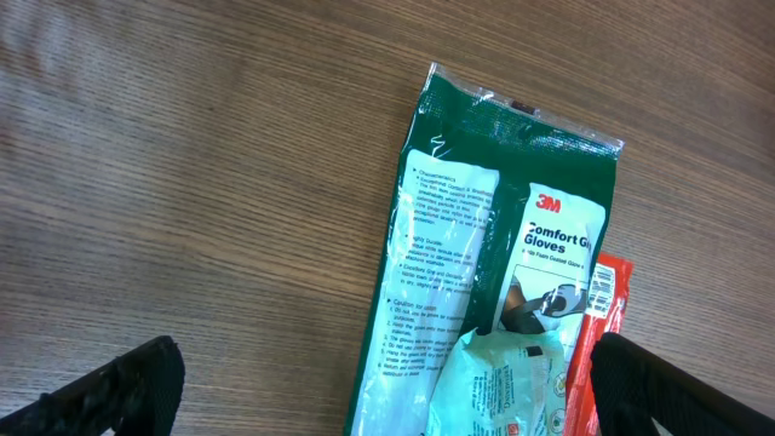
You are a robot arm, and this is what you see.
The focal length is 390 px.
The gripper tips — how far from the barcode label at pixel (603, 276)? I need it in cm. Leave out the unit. 19.4
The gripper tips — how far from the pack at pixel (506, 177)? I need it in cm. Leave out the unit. 14.5
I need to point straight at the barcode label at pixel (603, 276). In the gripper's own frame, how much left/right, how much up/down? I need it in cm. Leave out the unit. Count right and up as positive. (13.1, -6.4)
